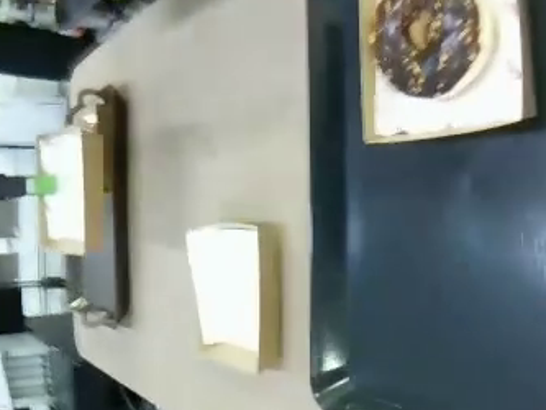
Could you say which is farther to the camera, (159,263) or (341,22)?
(159,263)

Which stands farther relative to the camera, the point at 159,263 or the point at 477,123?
the point at 159,263

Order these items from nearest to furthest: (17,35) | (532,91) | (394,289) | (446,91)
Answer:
(532,91), (446,91), (394,289), (17,35)

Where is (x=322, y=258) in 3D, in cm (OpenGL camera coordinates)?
(4.1, -4.3, -48.8)

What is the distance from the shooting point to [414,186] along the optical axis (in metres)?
0.43

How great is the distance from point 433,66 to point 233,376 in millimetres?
422

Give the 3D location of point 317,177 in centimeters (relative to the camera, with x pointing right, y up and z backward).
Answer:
(3.6, 2.3, -49.0)

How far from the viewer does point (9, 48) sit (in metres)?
2.67

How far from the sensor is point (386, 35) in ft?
1.32

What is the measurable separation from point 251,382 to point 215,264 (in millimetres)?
135

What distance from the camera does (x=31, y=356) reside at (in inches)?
76.55

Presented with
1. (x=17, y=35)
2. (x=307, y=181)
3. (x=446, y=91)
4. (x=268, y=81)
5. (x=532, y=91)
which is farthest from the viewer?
(x=17, y=35)

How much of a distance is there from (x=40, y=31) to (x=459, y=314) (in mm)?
2897

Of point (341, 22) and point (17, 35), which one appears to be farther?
point (17, 35)

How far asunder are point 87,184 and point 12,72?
8.121 feet

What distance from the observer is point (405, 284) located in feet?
1.43

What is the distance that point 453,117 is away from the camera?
37.5cm

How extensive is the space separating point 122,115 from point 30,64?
84.48 inches

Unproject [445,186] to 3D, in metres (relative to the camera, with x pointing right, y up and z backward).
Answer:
(0.120, 0.015, -0.407)

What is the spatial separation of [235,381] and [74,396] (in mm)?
1249

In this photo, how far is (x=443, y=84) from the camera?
0.37 metres

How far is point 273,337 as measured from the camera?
56.8cm

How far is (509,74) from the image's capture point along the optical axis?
0.34 metres
